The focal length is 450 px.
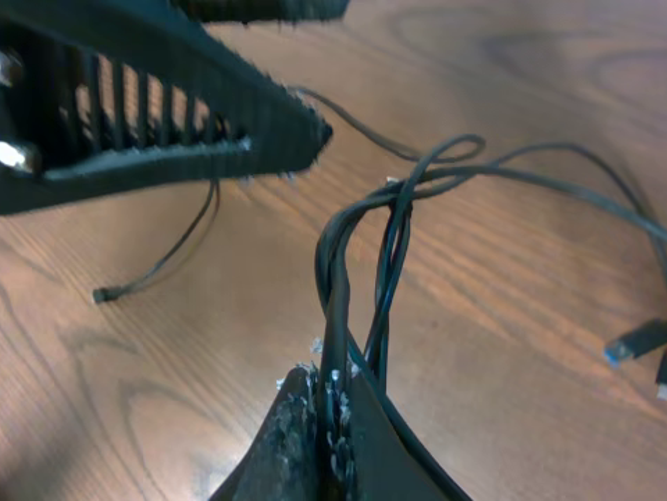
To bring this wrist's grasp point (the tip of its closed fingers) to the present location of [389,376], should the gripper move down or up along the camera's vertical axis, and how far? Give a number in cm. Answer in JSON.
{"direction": "down", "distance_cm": 6.3}

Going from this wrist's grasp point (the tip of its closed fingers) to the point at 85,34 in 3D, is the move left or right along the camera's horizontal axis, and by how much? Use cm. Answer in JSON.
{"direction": "left", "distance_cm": 3.9}

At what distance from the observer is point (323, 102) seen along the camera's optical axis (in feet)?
1.55

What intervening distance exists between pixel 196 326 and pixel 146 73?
366 millimetres

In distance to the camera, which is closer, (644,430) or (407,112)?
(644,430)

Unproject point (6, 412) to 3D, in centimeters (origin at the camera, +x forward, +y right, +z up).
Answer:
(45.2, -34.0, -16.8)

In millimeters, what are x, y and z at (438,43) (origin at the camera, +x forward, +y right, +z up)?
(457, 106, 209)

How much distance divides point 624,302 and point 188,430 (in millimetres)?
357

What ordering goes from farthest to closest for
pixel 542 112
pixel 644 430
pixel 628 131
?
1. pixel 542 112
2. pixel 628 131
3. pixel 644 430

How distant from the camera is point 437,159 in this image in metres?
0.41

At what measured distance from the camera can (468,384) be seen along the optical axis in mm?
333

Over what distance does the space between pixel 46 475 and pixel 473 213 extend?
45.7 centimetres

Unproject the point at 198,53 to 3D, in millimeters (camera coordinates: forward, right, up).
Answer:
(84, -26, 37)

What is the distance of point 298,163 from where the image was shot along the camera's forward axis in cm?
10.6

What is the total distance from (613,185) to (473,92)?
0.15 meters

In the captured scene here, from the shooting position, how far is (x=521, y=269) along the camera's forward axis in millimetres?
352

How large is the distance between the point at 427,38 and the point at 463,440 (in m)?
0.38

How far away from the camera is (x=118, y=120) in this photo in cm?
9.7

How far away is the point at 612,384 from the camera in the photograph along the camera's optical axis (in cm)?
30.7

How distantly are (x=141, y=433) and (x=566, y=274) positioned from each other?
0.38m

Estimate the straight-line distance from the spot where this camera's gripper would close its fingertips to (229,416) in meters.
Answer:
0.32

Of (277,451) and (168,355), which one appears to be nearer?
(277,451)

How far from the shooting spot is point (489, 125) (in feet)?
1.33

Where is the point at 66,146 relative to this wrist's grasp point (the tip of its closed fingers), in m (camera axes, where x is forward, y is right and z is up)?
(0.004, -0.056, 0.058)

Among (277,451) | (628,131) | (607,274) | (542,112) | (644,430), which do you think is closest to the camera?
(277,451)

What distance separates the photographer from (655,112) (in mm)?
366

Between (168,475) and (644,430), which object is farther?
(168,475)
